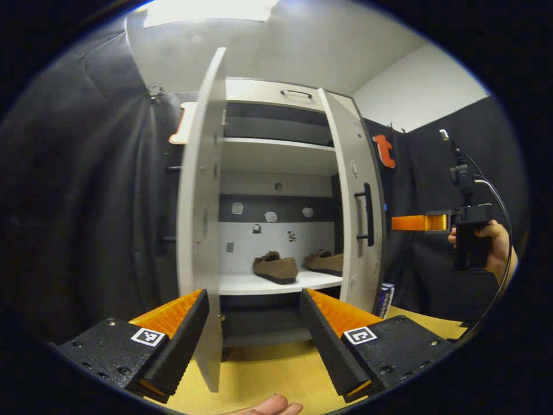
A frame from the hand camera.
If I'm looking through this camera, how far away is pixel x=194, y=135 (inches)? 6.9 in.
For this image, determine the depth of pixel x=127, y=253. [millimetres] 503 mm.
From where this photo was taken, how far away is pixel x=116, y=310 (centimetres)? 34.6 cm.
